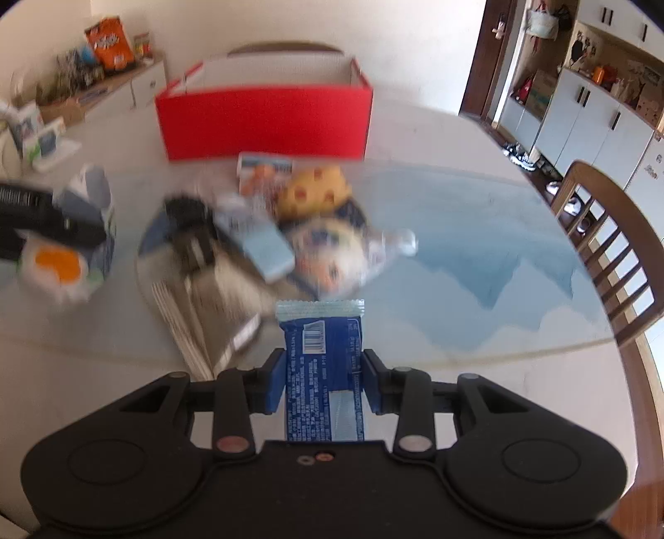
**Which is the more faraway one, the yellow cheese-shaped toy at pixel (315, 192) or the open red box at pixel (265, 120)? Answer in a sentence.**
It's the open red box.

**Which is the more faraway one, the surface at (264, 376) or the blue snack packet at pixel (321, 365)? Answer in a sentence.**
It's the blue snack packet at pixel (321, 365).

**Which is the more faraway one, the light blue box at pixel (265, 245) or the surface at (445, 300)? Answer in a sentence.**
It's the surface at (445, 300).

**Which is the more faraway one, the surface at (525, 273) or the surface at (476, 182)? Answer in a sentence.**
It's the surface at (476, 182).

